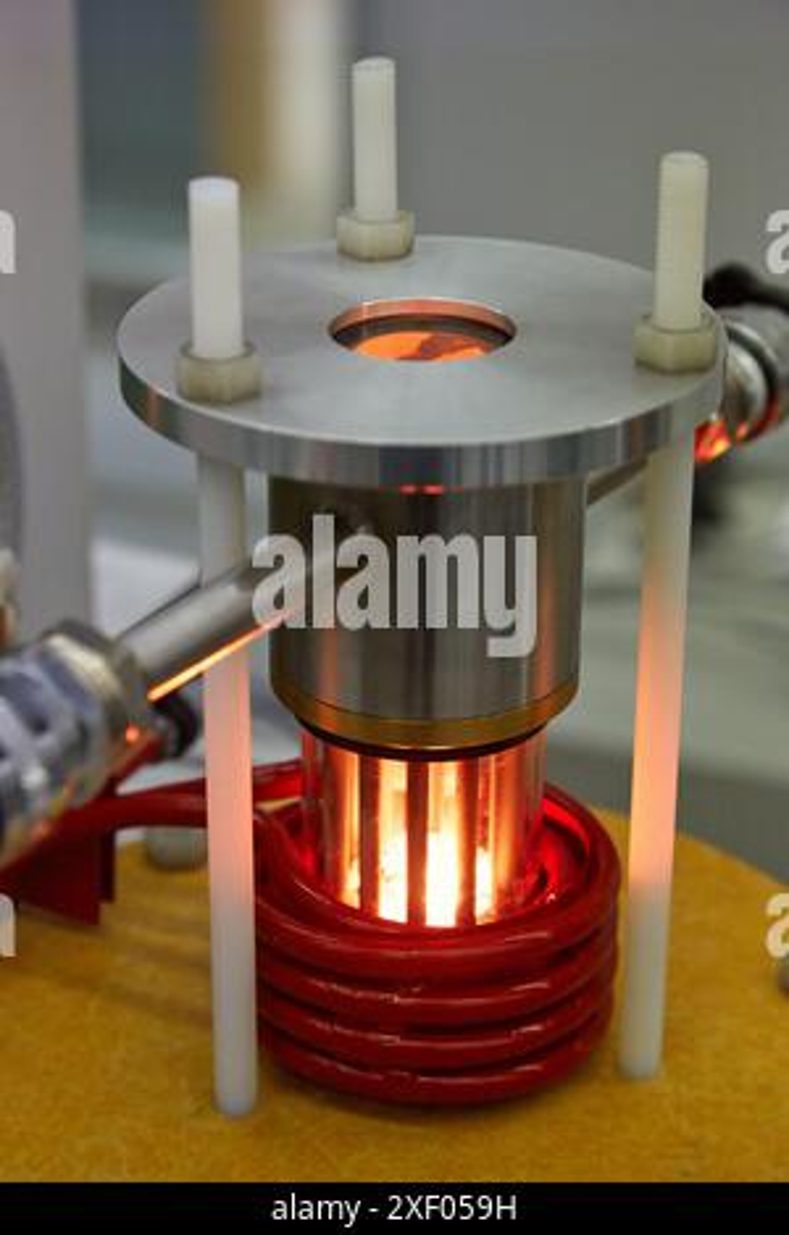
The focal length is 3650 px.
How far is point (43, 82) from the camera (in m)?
0.98
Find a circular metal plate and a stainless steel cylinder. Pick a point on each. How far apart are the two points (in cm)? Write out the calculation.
Circular metal plate: at (424, 403), depth ≈ 73.5 cm
Stainless steel cylinder: at (451, 652), depth ≈ 77.0 cm
Difference across the image ≈ 5.1 cm
Depth difference = 77.0 − 73.5 = 3.5 cm
Total distance = √(difference across the image² + depth difference²) = √(5.1² + 3.5²) = 6.2 cm
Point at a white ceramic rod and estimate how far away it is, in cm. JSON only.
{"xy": [230, 813], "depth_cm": 77.4}
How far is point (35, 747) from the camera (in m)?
0.68
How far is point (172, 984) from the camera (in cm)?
86.3
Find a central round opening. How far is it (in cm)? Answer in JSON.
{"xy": [422, 329], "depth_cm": 79.2}
